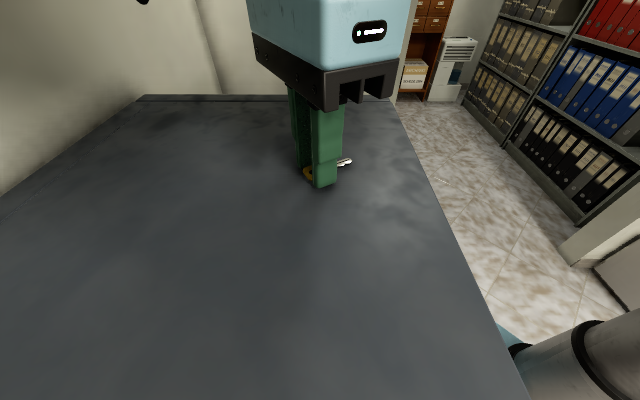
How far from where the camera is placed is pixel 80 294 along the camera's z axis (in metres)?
0.14

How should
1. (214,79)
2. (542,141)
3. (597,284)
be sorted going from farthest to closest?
(542,141) > (597,284) > (214,79)

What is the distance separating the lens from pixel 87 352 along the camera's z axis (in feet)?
0.40

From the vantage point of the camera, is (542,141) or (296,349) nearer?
(296,349)

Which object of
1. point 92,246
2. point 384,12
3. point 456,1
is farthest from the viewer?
point 456,1

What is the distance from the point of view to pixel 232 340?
0.13 metres

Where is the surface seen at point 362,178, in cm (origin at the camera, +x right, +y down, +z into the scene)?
(4.0, -2.0, 22.0)

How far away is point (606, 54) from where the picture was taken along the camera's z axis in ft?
4.72

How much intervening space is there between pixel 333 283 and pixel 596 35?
90.27 inches

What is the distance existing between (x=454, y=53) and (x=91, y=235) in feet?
10.42

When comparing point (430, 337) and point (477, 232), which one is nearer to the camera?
point (430, 337)

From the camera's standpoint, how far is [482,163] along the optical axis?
6.481ft

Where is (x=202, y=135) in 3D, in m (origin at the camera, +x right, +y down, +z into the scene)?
(-0.137, -0.075, 0.277)

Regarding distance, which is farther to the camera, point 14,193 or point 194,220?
point 14,193

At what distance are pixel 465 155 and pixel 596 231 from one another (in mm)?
1041

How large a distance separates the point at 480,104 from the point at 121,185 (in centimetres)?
302.4

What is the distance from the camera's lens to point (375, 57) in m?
0.12

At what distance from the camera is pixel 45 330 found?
0.13 metres

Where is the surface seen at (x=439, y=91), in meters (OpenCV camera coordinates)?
(1.379, -1.252, 2.734)

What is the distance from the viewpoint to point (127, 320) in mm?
134

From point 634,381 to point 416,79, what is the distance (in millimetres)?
2898

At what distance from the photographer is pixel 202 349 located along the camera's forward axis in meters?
0.12

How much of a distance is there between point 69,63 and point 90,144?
0.10 metres
